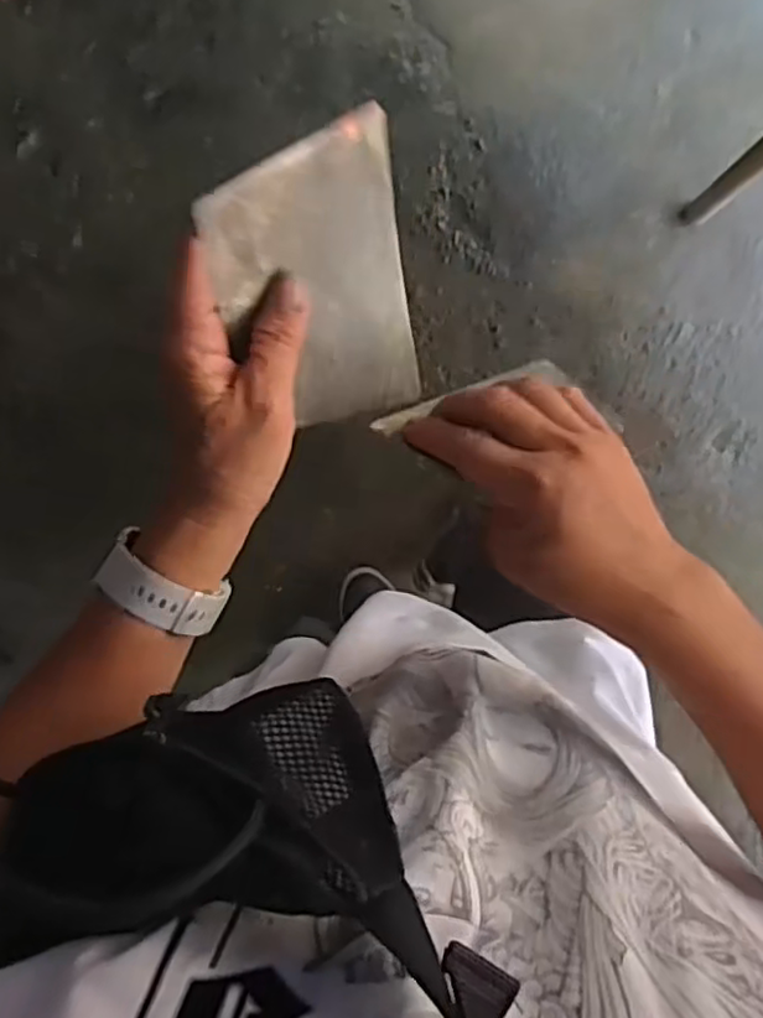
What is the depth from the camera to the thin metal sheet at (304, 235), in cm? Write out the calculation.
Edges: (285, 147), (335, 421)
Real size across the view ≈ 13.6 cm
Apparent size = √((335 − 285)² + (421 − 147)²) = 279 px
Focal length ≈ 790 px
Depth = focal length × real size / apparent size = 790 × 13.6 / 279 = 38.5 cm
